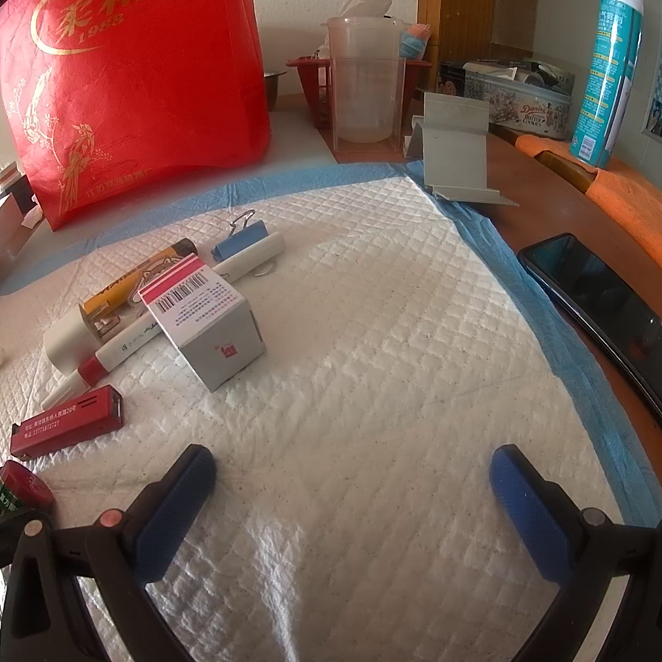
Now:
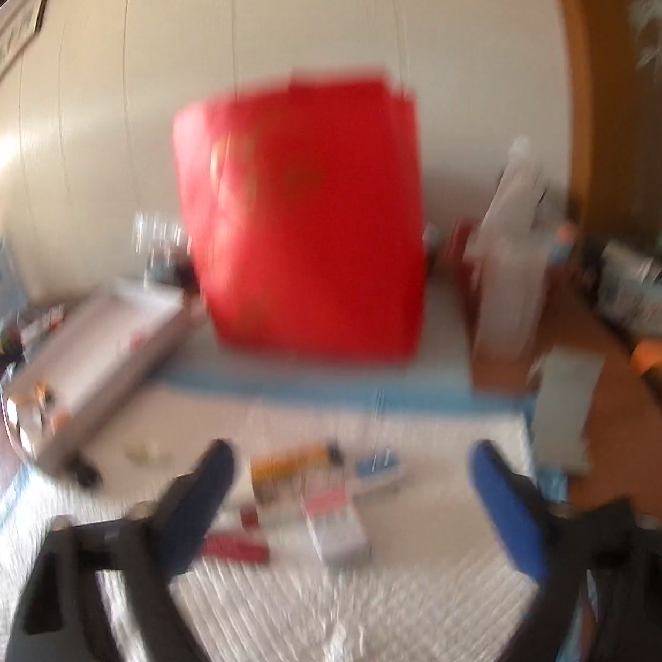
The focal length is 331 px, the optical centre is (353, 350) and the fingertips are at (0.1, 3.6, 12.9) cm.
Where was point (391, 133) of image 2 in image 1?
out of view
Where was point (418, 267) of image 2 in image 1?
[259, 75]
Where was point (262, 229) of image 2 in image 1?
[80, 55]
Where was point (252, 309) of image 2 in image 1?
[77, 154]
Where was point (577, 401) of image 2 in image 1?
[470, 150]
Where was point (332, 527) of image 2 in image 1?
[185, 301]
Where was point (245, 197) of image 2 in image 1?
[63, 28]
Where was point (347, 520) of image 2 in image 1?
[205, 285]
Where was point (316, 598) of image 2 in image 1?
[201, 439]
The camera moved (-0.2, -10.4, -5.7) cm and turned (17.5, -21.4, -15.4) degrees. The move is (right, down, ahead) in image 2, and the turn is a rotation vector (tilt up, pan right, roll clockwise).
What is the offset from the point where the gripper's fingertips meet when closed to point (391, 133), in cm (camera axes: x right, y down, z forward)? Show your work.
Same point in image 1: out of view, so can't triangulate
Estimated depth ≈ 22.8 cm
Right of the camera ≈ 3.1 cm
Down from the camera ≈ -17.8 cm
Offset = (right, down, depth) − fingertips = (3.1, -17.8, 22.8) − (0.1, 3.6, 12.9) = (3.0, -21.4, 9.9) cm
Between the fingers? no
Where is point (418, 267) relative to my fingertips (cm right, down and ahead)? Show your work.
Same point in image 1: (259, 75)
Lens distortion: too large to triangulate
Estimated depth ≈ 34.1 cm
Right of the camera ≈ 7.0 cm
Down from the camera ≈ -8.8 cm
Offset = (right, down, depth) − fingertips = (7.0, -8.8, 34.1) − (0.1, 3.6, 12.9) = (6.9, -12.4, 21.2) cm
Between the fingers? no
